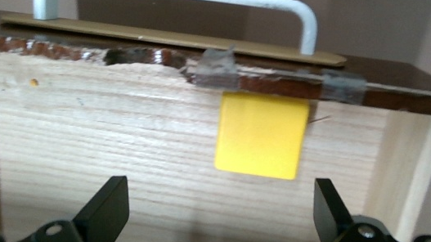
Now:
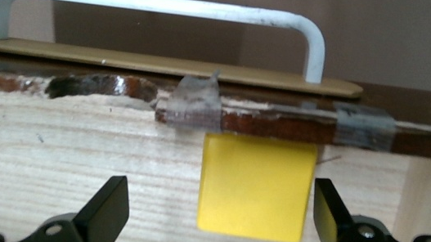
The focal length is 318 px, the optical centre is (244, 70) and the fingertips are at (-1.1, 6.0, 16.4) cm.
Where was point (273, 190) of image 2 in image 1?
[274, 138]
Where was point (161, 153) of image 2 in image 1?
[181, 113]
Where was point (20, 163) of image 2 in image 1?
[63, 122]
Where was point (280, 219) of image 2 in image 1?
[279, 160]
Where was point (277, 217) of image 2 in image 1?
[278, 159]
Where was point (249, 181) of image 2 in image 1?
[256, 131]
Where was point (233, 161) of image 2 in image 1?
[244, 114]
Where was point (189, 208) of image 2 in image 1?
[204, 159]
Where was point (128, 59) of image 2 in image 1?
[158, 35]
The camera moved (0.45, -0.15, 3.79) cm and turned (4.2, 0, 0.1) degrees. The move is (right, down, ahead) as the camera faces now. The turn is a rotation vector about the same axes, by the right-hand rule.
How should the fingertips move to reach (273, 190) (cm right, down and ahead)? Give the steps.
In image 1: (274, 138)
Lens distortion: small
Corrected for the turn = (274, 138) rotated by (-4.2, 0, -0.1) degrees = (275, 163)
Shift in y = 163 - 190 = -27 px
Pixels from centre = 163 - 70 = 93 px
Depth = (focal length * move down - pixels from centre * move ahead) / shift = (318 * (-0.15) - 93 * 3.79) / (-27) = (-47.7 - 352.47) / (-27) = -400.17 / (-27) = 14.8 cm
Right of the camera = (x - centre x) * depth / focal length = (273 - 244) * 14.8 / 318 = 1.3 cm
Down from the camera = (y - centre y) * depth / focal length = (190 - 70) * 14.8 / 318 = 5.6 cm
Offset = (right, down, depth) - fingertips = (1.3, 5.6, 14.8) - (-1.1, 6.0, 16.4) = (2.4, -0.4, -1.6) cm
Would closing now pinch that exact spot? maybe
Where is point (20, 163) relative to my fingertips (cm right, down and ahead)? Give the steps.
In image 1: (63, 122)
Lens distortion: small
Corrected for the turn = (63, 122) rotated by (-4.2, 0, -0.1) degrees = (60, 147)
Shift in x = 60 - 20 = 40 px
Pixels from centre = 60 - 244 = -184 px
Depth = (focal length * move right - pixels from centre * move ahead) / shift = (318 * 0.45 - (-184) * 3.79) / 40 = (143.1 - (-697.36)) / 40 = 840.46 / 40 = 21.0 cm
Right of the camera ~ -15.1 cm
Down from the camera ~ 6.2 cm
Offset = (right, down, depth) - fingertips = (-15.1, 6.2, 21.0) - (-1.1, 6.0, 16.4) = (-14.0, 0.2, 4.6) cm
Would closing now pinch that exact spot? no
